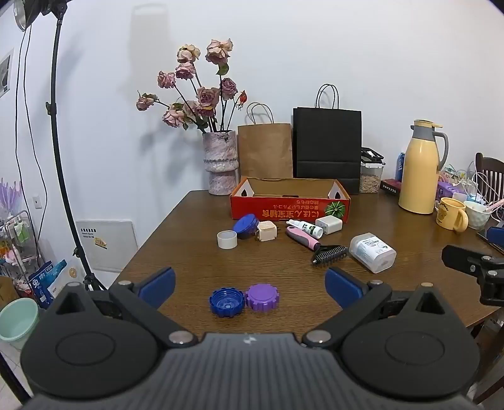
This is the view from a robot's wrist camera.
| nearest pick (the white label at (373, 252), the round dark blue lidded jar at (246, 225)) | white label |
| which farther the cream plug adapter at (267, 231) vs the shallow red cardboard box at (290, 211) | shallow red cardboard box |
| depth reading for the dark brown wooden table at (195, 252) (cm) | 49.8 |
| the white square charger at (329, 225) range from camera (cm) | 54.0 |
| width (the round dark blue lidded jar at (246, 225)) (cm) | 5.8 |
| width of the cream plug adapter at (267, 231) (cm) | 4.8 |
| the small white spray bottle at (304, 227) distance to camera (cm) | 54.2 |
